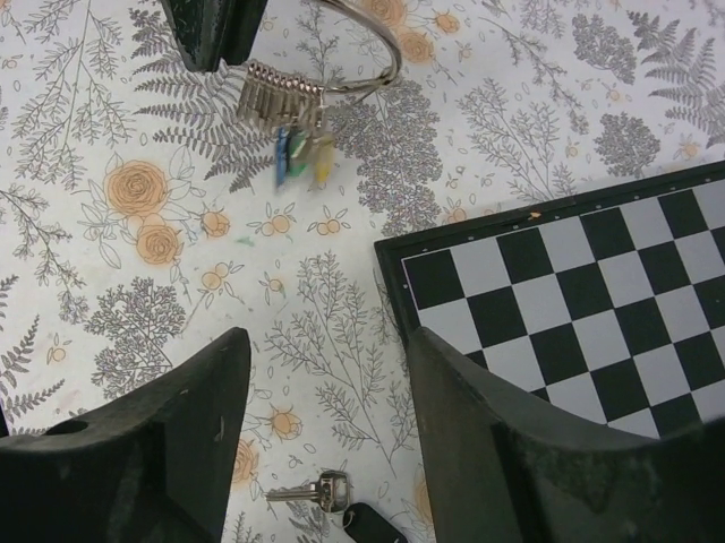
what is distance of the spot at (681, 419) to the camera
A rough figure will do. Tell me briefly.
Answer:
Measured from the camera, the spot at (681, 419) is 0.35 m away.
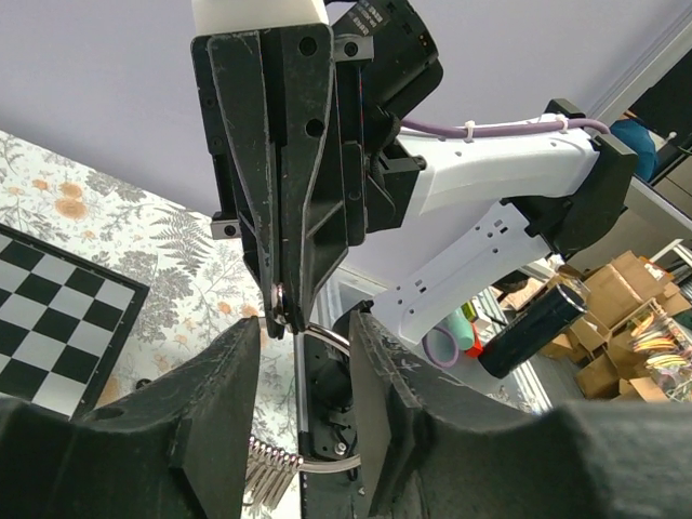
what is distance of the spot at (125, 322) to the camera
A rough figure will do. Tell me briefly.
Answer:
Measured from the camera, the spot at (125, 322) is 0.50 m away.
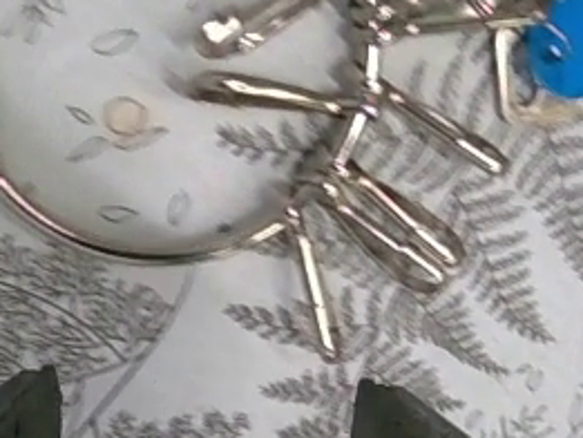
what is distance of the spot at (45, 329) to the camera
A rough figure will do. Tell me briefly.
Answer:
Measured from the camera, the spot at (45, 329) is 0.19 m away.
